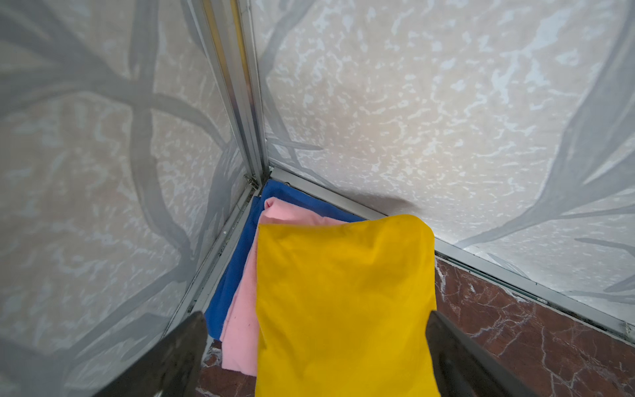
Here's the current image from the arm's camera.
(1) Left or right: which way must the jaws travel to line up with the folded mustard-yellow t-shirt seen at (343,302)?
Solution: right
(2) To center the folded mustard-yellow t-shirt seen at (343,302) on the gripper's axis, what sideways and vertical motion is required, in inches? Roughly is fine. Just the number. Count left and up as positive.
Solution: [-1, -5]
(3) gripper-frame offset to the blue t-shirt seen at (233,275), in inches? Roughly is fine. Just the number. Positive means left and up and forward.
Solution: [+4, -5, +6]
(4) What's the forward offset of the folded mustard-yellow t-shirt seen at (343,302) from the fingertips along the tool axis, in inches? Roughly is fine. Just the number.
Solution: 5
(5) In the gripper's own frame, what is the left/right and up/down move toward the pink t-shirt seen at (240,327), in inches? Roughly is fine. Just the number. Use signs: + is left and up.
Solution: [+3, -6]
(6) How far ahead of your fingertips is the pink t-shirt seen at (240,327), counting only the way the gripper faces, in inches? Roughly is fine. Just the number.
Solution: 4
